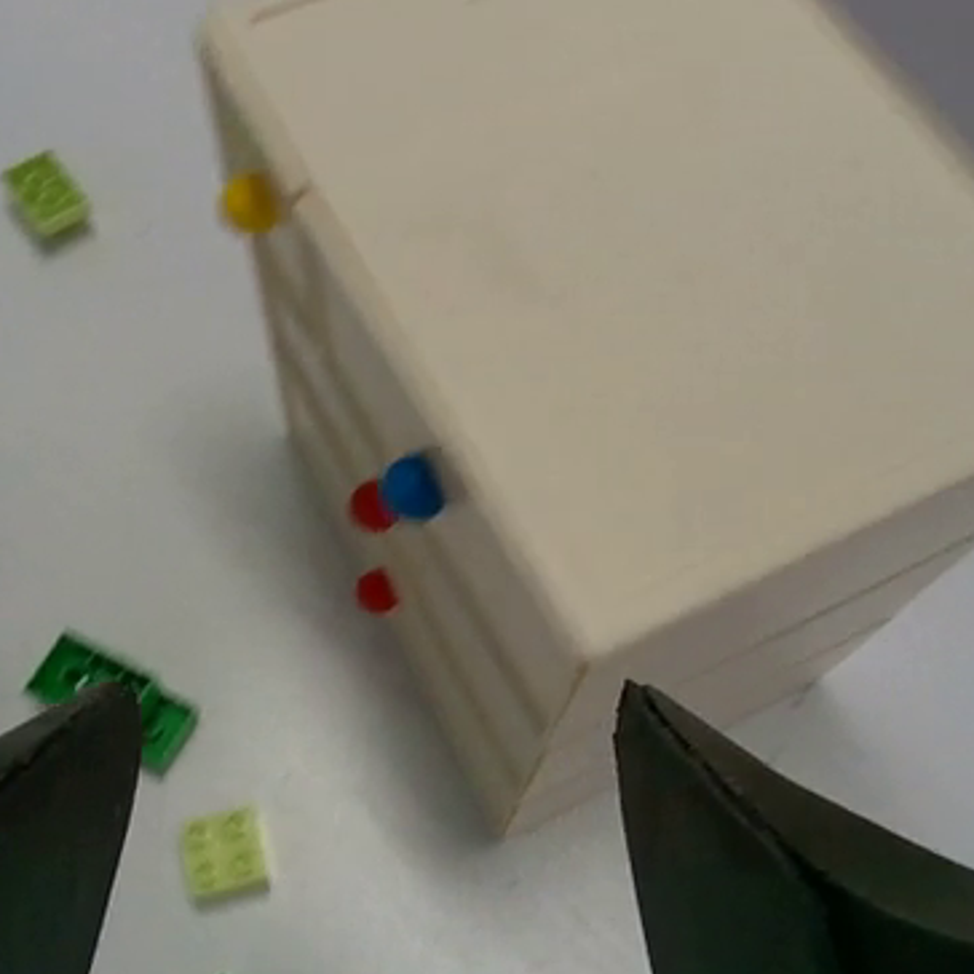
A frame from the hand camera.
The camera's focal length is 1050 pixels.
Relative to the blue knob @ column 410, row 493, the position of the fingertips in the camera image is lower.
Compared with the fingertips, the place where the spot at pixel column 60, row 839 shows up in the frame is lower.
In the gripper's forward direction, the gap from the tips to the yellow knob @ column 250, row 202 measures 21.1 centimeters.
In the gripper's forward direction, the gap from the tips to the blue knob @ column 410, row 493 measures 11.7 centimeters.
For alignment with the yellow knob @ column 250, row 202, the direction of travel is left.
